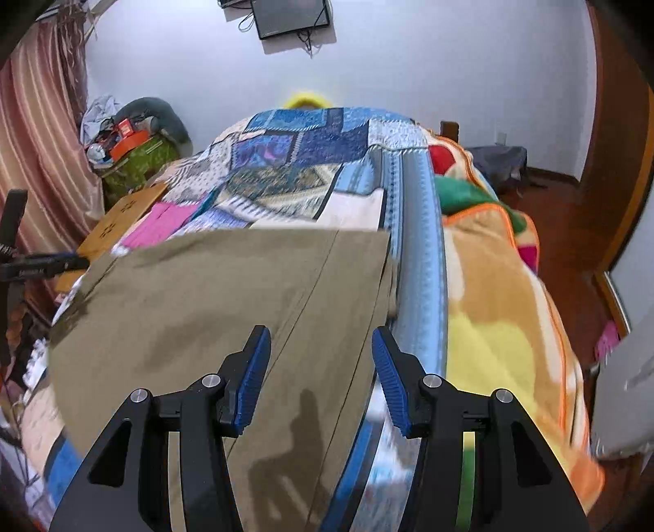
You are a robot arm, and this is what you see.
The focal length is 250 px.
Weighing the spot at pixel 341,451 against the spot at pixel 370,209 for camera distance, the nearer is the spot at pixel 341,451.
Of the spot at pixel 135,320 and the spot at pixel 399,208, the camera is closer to the spot at pixel 135,320.
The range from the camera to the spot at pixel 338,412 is 16.9 centimetres.
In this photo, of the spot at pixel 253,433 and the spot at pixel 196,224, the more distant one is the spot at pixel 196,224.
